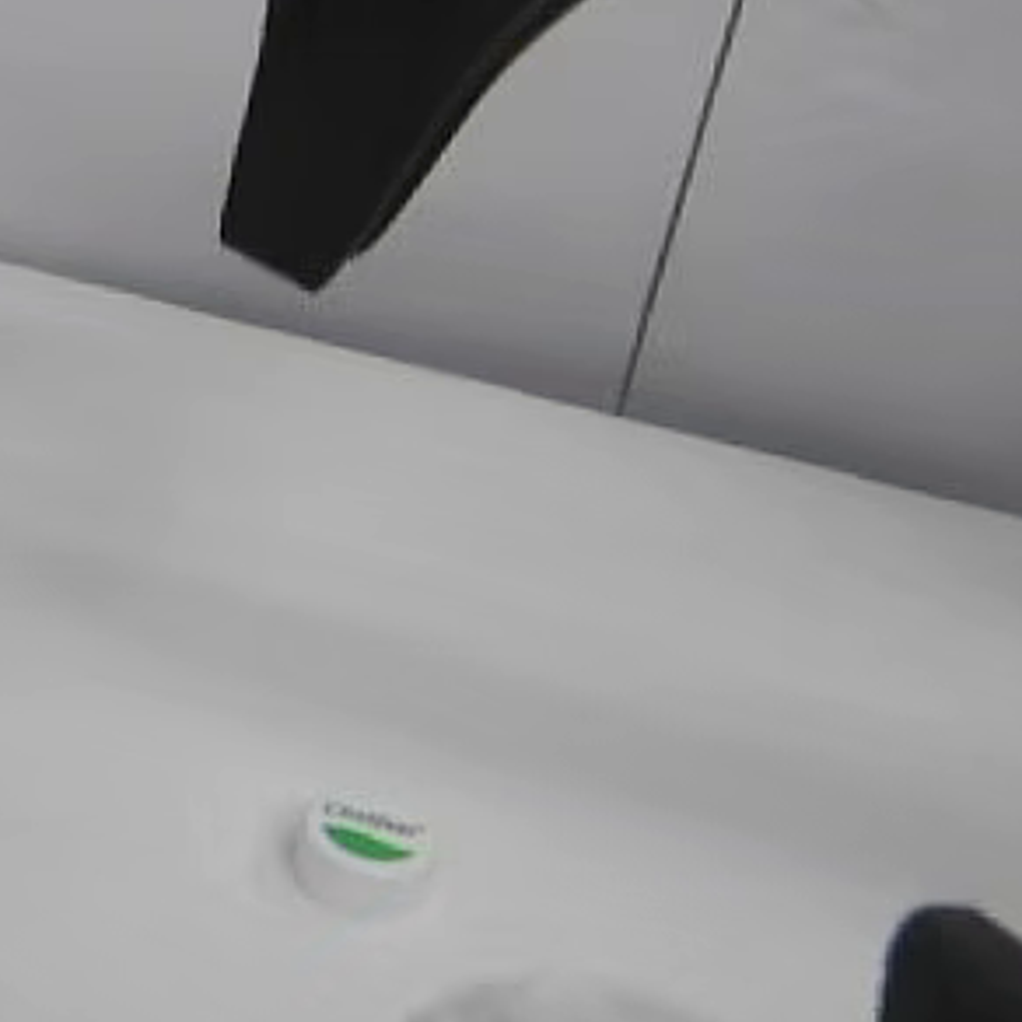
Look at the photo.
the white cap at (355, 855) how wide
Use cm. 3.0
